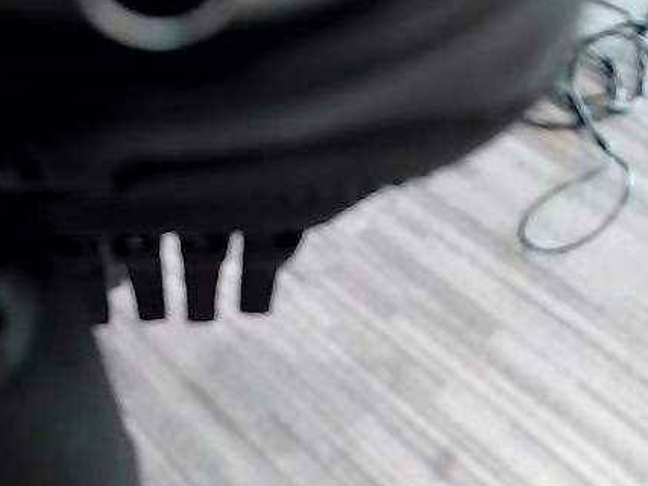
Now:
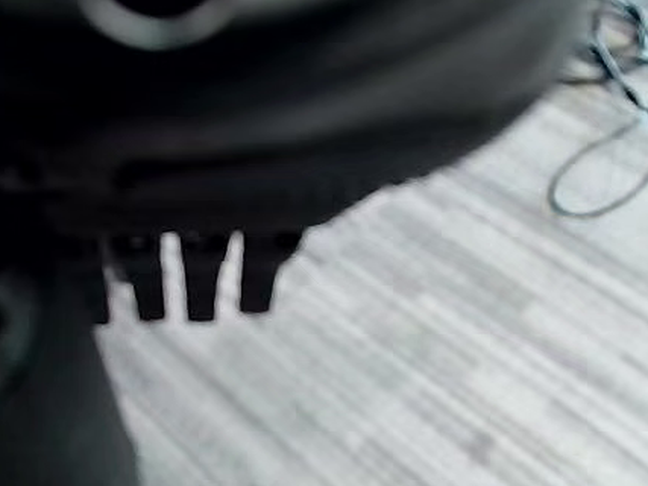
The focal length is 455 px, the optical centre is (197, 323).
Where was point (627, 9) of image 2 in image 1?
[602, 61]
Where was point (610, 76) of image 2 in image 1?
[582, 123]
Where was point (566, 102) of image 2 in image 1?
[541, 145]
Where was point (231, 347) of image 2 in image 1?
[214, 355]
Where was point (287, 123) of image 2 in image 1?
on the gripper
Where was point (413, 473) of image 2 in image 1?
[379, 484]
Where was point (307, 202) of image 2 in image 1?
on the gripper
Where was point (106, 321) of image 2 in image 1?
on the gripper
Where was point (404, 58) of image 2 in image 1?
on the gripper
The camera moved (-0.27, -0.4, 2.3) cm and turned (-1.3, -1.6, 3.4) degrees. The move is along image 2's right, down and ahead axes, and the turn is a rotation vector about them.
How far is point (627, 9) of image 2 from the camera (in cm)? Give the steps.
Same point in image 1: (602, 61)
Lens distortion: too large to triangulate
Depth by eye ≈ 62.3 cm
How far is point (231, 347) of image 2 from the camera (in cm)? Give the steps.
Same point in image 1: (214, 355)
Lens distortion: small
Corrected for the turn = (214, 355) rotated by (1.3, 1.6, -3.4) degrees = (228, 343)
Shift in y = 343 - 347 = -4 px, too small to triangulate
Depth by eye ≈ 58.6 cm
